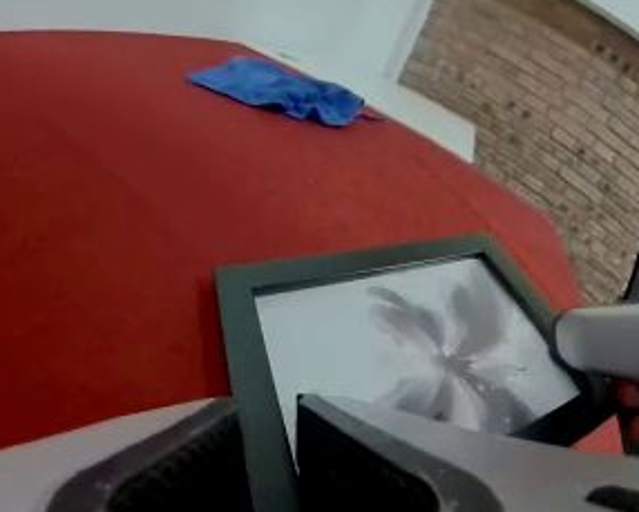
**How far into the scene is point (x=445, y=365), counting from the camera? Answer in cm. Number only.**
14.2

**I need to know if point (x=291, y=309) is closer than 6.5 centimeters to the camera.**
no

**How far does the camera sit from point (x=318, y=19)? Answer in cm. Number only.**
97.3

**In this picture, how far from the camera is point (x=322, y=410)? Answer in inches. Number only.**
4.0

